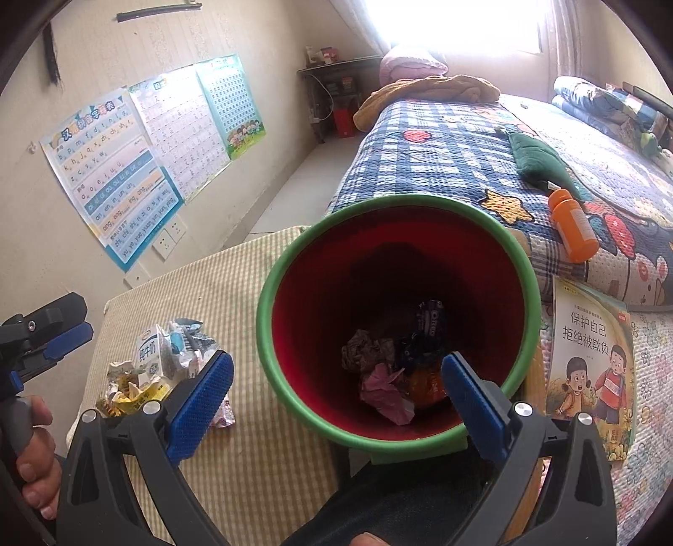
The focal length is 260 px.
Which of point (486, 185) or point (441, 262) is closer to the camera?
point (441, 262)

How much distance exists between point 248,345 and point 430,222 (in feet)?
0.899

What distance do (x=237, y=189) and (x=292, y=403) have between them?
4.253ft

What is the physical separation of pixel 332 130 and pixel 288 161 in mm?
772

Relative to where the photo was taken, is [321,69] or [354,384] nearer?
[354,384]

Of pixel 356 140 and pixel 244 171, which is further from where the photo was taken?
pixel 356 140

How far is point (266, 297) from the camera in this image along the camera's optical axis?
23.5 centimetres

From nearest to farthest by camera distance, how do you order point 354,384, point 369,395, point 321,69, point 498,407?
point 498,407 < point 369,395 < point 354,384 < point 321,69

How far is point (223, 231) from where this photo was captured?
1.168 meters

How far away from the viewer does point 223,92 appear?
3.163 feet

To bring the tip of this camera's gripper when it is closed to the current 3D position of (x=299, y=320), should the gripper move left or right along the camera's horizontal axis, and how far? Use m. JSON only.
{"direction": "left", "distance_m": 0.042}

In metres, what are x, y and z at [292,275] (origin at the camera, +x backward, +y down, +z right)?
(-0.263, -0.008, -0.046)

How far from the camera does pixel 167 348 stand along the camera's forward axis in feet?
1.005

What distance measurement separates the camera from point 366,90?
188.7 centimetres

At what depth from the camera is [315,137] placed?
6.661 ft

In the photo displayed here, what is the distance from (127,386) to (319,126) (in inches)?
91.93

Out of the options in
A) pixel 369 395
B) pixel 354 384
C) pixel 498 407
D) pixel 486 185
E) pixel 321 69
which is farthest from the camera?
pixel 321 69

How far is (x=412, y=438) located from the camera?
6.39 inches

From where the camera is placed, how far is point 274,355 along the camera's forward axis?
208mm

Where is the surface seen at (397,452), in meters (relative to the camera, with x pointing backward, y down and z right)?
(-0.151, 0.120, 0.043)

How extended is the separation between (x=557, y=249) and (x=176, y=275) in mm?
707

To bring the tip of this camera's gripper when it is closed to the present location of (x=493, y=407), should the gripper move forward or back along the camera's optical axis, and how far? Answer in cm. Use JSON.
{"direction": "back", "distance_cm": 6.3}

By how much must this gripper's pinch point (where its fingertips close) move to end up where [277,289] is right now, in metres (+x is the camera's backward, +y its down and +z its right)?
(-0.115, -0.031, -0.058)

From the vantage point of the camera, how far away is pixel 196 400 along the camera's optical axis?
0.073 metres

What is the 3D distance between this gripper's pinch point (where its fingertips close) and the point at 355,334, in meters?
0.257

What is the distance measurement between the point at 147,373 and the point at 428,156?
65.5cm

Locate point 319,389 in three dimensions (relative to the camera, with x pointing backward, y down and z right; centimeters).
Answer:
(-24.5, 10.7, -1.8)
